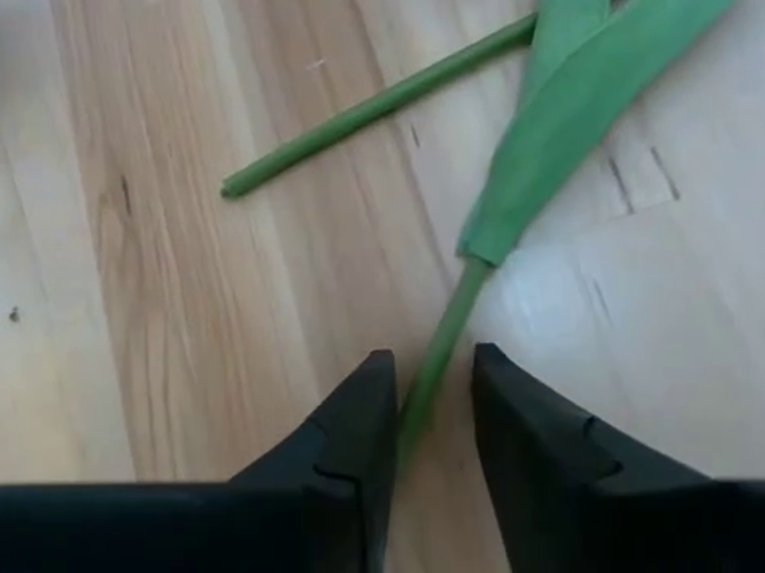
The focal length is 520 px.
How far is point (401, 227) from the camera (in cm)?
10.3
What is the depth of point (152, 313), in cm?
10.9
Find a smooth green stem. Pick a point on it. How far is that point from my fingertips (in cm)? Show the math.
Where the fingertips would meet: at (435, 375), depth: about 10.9 cm
Smooth green stem: at (514, 36), depth: about 10.3 cm
Ahead = object depth - fingertip depth = 10.3 - 10.9 = -0.6 cm
Right of the fingertips: about 1.5 cm
Down from the fingertips: about -6.8 cm
Distance = sqrt(ahead^2 + right^2 + down^2) = sqrt((-0.6)^2 + 1.5^2 + (-6.8)^2) = 7.0 cm
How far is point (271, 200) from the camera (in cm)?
11.0
